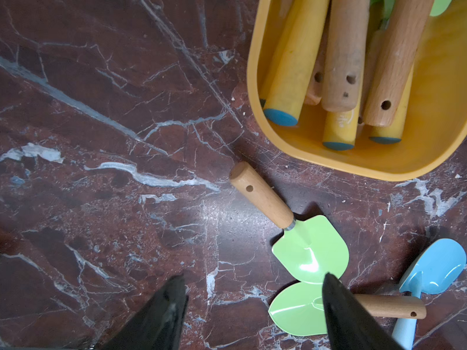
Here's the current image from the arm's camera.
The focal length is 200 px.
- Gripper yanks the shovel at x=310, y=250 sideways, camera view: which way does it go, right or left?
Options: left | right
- left
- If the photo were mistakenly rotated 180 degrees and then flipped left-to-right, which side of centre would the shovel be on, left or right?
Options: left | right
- right
